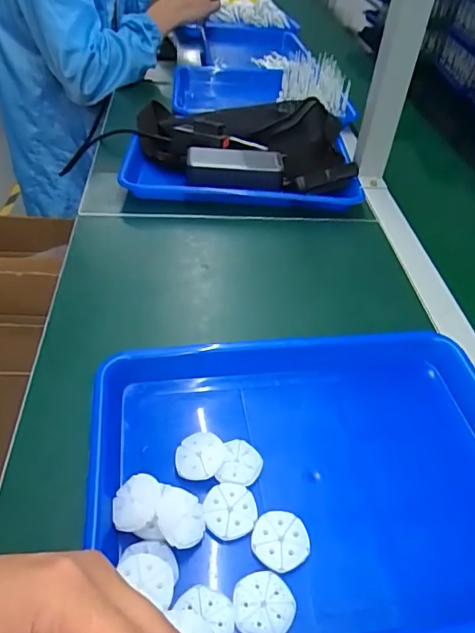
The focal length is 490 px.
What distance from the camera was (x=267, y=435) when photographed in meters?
0.403

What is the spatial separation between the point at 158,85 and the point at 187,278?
0.632 m

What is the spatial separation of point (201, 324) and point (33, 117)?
33.13 inches

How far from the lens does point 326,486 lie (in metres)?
0.373

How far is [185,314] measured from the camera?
0.498 meters

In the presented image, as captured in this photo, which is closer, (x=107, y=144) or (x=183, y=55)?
(x=107, y=144)

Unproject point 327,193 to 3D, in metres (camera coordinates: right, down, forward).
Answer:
(0.122, -0.167, 0.665)

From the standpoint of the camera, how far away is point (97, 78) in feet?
3.050

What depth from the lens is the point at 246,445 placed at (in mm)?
383

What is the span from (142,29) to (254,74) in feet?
0.787

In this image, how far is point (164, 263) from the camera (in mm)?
567

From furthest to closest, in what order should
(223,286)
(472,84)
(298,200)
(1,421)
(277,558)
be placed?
(472,84) > (1,421) > (298,200) > (223,286) > (277,558)

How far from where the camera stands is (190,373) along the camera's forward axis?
1.437 ft

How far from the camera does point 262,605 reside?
0.304 metres

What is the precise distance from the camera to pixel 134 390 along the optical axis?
428 mm

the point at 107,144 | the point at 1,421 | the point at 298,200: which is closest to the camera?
the point at 298,200

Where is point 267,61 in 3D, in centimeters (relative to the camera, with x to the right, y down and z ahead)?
(6.6, -56.6, 109.0)

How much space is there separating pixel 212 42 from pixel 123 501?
1216mm

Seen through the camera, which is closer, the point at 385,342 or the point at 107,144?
the point at 385,342

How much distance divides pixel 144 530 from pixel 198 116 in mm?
629

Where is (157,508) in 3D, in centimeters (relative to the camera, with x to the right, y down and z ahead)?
(-5.3, 12.7, 32.5)

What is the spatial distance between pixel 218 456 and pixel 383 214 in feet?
1.616

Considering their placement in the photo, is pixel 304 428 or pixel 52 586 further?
pixel 304 428
